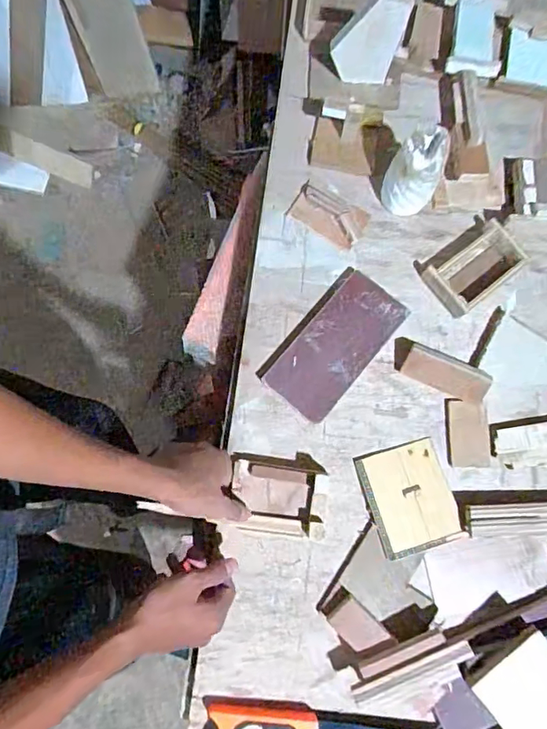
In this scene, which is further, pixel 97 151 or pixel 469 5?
pixel 97 151

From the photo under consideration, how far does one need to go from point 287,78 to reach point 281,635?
2.509ft

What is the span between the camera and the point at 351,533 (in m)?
0.60

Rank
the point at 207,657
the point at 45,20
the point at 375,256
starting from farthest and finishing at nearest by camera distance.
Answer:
the point at 45,20, the point at 375,256, the point at 207,657

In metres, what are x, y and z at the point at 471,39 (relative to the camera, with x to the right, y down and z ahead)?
(0.280, -0.458, 0.701)

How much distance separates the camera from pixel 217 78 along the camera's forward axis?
154.4 cm

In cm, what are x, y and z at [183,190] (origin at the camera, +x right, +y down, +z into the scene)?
(-27.0, -52.3, 149.5)

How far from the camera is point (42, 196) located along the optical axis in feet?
4.87

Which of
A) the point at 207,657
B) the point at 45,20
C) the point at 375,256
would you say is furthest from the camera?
the point at 45,20

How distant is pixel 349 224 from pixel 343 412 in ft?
0.82

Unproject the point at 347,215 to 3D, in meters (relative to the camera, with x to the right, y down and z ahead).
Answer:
(0.099, -0.199, 0.664)

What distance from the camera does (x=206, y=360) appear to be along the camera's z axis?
0.74m

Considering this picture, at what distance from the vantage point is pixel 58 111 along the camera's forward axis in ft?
4.87

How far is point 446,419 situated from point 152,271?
3.592 feet

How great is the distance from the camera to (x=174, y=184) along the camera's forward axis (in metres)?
1.49

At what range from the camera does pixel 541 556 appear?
60.0 cm

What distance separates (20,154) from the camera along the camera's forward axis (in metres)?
1.44

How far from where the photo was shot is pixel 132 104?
5.047ft

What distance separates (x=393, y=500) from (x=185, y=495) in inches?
10.44

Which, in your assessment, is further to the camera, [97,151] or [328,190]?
[97,151]

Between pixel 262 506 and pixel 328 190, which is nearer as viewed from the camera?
pixel 262 506

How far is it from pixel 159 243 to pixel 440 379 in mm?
1098

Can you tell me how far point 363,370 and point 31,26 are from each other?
4.881 ft
